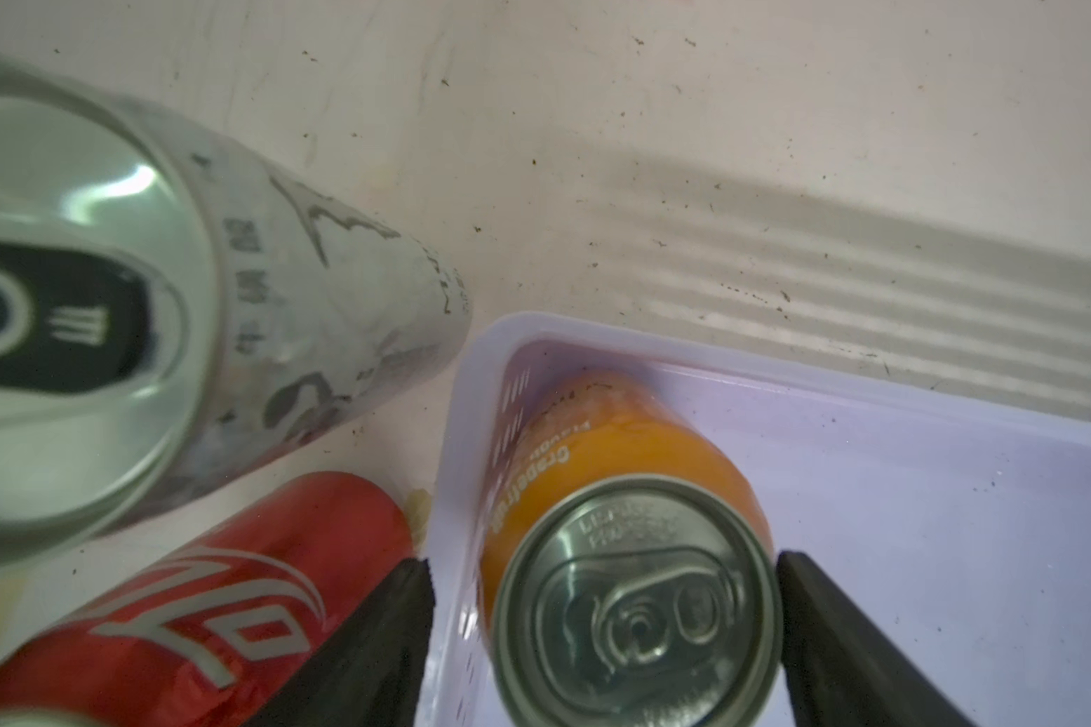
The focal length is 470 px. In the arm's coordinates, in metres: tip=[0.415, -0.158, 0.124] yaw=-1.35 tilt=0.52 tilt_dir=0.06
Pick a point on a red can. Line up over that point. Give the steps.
Red can: at (158, 667)
Spot straight below the gripper: (602, 582)
Offset right in the image ≈ -0.087 m
Offset up in the image ≈ -0.014 m
Image right, in the arm's axes = (cos(yaw), sin(yaw)) = (cos(-1.35), sin(-1.35)) = (0.219, -0.976)
Image up, in the arm's axes = (-sin(yaw), cos(yaw)) = (0.976, 0.219)
Move = offset right · image right + offset up · image up = -0.087 · (0.219, -0.976) + (-0.014) · (0.976, 0.219) = (-0.033, 0.082) m
Target = tip + move = (0.415, -0.158) + (-0.033, 0.082) = (0.382, -0.076) m
Distance to move = √((-0.033)² + 0.082²) = 0.088 m
Already lined up (within 0.02 m)? 0.088 ≥ 0.02, so no
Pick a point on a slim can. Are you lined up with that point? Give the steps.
Slim can: at (626, 561)
Spot straight below the gripper: (602, 582)
Offset right in the image ≈ 0.003 m
Offset up in the image ≈ 0.006 m
Image right, in the arm's axes = (cos(yaw), sin(yaw)) = (cos(-1.35), sin(-1.35)) = (0.219, -0.976)
Image up, in the arm's axes = (-sin(yaw), cos(yaw)) = (0.976, 0.219)
Move = offset right · image right + offset up · image up = 0.003 · (0.219, -0.976) + 0.006 · (0.976, 0.219) = (0.007, -0.002) m
Target = tip + move = (0.415, -0.158) + (0.007, -0.002) = (0.422, -0.160) m
Distance to move = √(0.007² + (-0.002)²) = 0.007 m
Lined up (within 0.02 m)? 0.007 < 0.02, so yes
